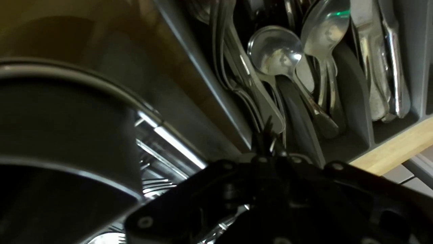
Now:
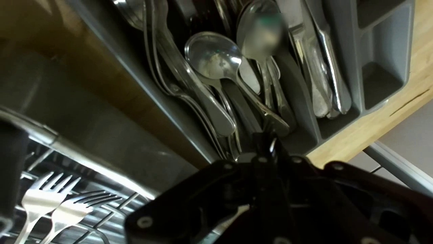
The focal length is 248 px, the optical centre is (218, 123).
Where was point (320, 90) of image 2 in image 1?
[379, 92]
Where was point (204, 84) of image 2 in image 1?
[260, 80]
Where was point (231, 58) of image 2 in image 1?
[293, 54]
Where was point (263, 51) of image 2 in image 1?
[325, 48]
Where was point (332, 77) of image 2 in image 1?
[393, 78]
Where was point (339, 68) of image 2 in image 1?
[403, 69]
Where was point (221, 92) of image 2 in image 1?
[275, 88]
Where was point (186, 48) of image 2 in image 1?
[250, 43]
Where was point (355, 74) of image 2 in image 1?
[420, 76]
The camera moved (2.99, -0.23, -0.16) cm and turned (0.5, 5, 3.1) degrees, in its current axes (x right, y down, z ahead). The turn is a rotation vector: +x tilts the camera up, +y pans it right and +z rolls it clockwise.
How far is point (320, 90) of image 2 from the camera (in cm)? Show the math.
Match in image 1: (379, 92)
Lens distortion: small
Without the rotation = (379, 92) rotated by (-0.5, -5, -3.1) degrees = (348, 88)
Shift in x = 348 - 320 = 28 px
Pixels from centre = 348 - 218 = 130 px
Depth = (focal length * move right - pixels from centre * move ahead) / shift = (248 * 2.99 - 130 * (-0.16)) / 28 = (741.52 - (-20.8)) / 28 = 762.32 / 28 = 27.2 cm
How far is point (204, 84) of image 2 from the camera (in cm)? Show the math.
Match in image 1: (260, 80)
Lens distortion: small
Without the rotation = (260, 80) rotated by (-0.5, -5, -3.1) degrees = (236, 81)
Shift in x = 236 - 204 = 32 px
Pixels from centre = 236 - 218 = 18 px
Depth = (focal length * move right - pixels from centre * move ahead) / shift = (248 * 2.99 - 18 * (-0.16)) / 32 = (741.52 - (-2.88)) / 32 = 744.4 / 32 = 23.3 cm
